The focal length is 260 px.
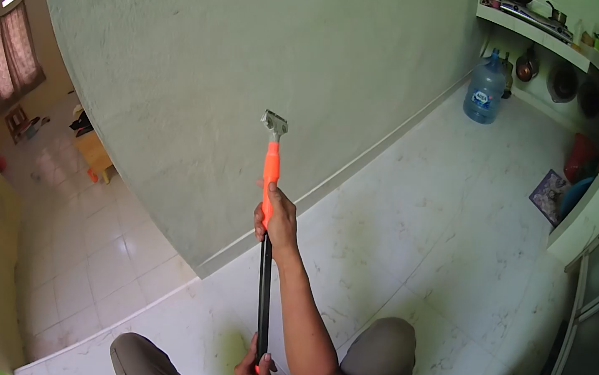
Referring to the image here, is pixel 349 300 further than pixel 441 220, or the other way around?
pixel 441 220

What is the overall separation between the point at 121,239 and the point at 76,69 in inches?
45.49

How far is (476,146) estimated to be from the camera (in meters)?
1.291

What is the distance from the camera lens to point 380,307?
781 mm

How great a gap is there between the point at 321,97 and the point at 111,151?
57.8cm

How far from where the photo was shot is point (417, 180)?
1149mm

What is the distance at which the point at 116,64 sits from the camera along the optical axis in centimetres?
31.6

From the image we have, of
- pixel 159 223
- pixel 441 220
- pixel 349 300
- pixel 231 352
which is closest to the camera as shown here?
pixel 159 223

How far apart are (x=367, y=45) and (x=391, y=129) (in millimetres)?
546

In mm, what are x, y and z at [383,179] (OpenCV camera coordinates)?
(393, -30, 1163)

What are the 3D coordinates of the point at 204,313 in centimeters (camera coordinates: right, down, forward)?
(-31.9, 44.2, 77.2)

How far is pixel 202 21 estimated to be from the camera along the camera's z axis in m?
0.375

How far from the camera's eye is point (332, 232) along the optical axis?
1005 millimetres

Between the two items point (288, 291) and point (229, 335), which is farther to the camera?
point (229, 335)

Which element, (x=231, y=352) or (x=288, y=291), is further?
(x=231, y=352)

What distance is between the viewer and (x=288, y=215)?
45.7cm

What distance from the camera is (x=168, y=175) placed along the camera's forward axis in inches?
20.90

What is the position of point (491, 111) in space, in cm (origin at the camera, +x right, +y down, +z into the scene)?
(136.4, -49.1, 137.7)

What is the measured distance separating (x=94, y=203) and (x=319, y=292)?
156.1 centimetres

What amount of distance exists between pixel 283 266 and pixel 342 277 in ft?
1.647

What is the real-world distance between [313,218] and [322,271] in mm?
241

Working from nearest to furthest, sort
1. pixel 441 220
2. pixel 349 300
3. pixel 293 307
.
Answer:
1. pixel 293 307
2. pixel 349 300
3. pixel 441 220

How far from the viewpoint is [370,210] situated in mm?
1058
